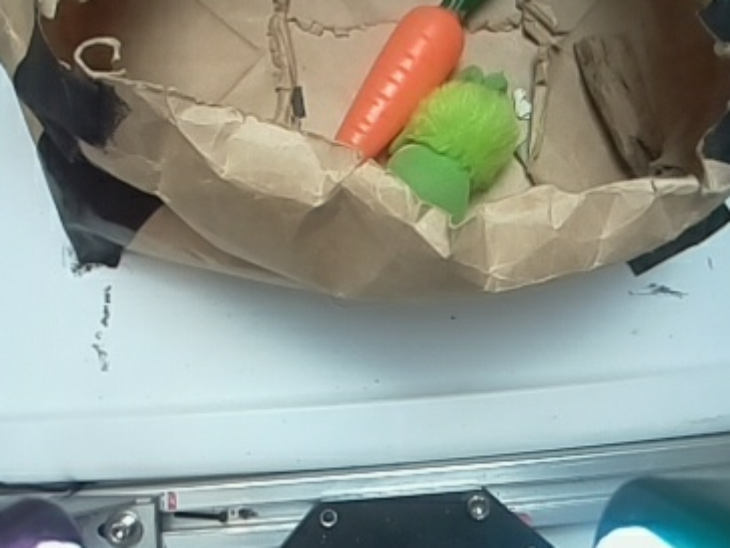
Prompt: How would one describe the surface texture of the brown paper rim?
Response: Crumpled and creased

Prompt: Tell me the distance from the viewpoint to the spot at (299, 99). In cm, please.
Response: 29.3 centimeters.

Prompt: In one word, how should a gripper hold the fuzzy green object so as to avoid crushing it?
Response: Gently

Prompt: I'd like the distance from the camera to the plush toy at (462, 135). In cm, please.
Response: 26.5 centimeters.

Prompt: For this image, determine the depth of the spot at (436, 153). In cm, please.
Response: 26.5 centimeters.

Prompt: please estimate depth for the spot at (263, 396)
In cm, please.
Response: 28.6 centimeters.

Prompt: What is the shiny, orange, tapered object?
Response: It appears to be an artificial carrot.

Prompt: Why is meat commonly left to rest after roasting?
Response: Resting allows the juices to redistribute, so that less liquid is lost when the meat is carved.

